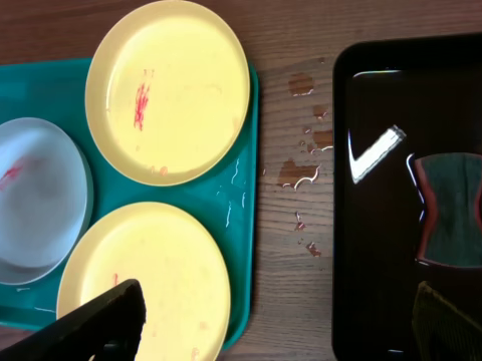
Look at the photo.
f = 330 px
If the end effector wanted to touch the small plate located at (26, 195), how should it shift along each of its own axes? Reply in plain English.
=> Move the gripper 0.303 metres left, 0.107 metres down and 0.270 metres forward.
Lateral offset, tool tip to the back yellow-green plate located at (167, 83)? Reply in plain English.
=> Approximately 0.119 metres left.
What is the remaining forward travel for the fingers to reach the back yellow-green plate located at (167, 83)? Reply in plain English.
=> Approx. 0.283 metres.
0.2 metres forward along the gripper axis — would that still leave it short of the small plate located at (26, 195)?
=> Yes
